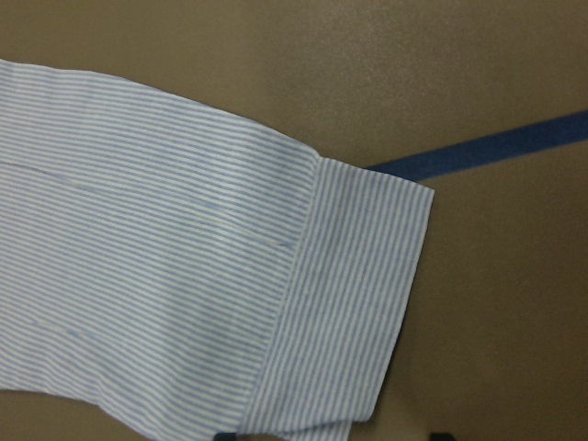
the spot at <261, 124> camera range: 17.7 cm
front-most of the spot at <68, 379>, the spot at <453, 251>: the spot at <453, 251>
the spot at <460, 30> z distance from camera: 16.1 cm
3D dist the spot at <68, 379> to the spot at <453, 251>: 17.1 cm
camera depth of the spot at <225, 86>: 18.5 cm
